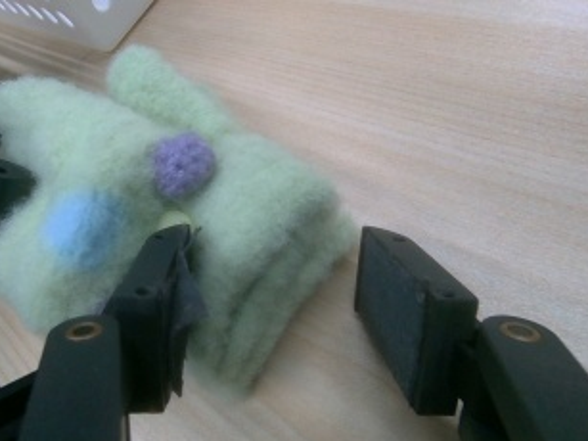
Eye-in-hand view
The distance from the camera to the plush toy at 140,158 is 4 in.
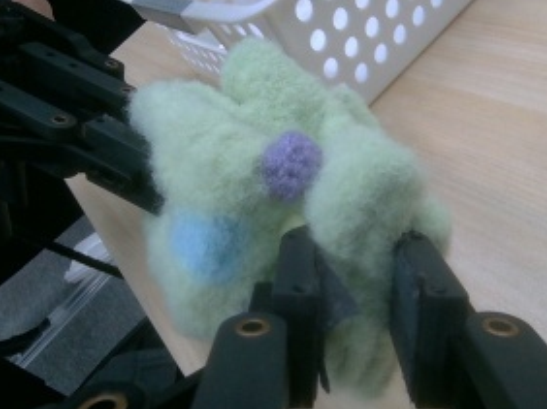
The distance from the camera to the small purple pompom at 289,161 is 4 in.
